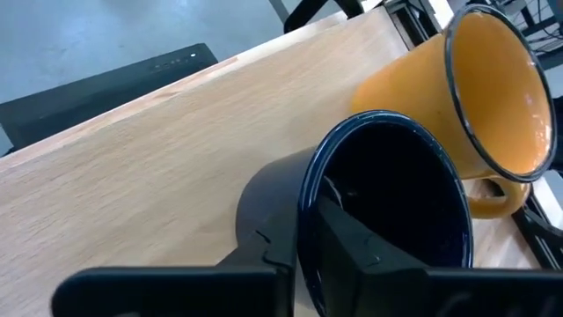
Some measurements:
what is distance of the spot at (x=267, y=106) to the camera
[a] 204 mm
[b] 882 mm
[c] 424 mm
a
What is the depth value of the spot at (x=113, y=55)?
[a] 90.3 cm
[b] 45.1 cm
a
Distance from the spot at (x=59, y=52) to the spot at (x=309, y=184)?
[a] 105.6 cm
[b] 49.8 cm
a
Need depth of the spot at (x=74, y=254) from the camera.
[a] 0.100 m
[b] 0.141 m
b
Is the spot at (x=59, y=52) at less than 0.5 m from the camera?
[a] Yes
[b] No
b
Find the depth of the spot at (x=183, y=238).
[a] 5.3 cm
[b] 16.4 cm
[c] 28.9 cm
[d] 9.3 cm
b
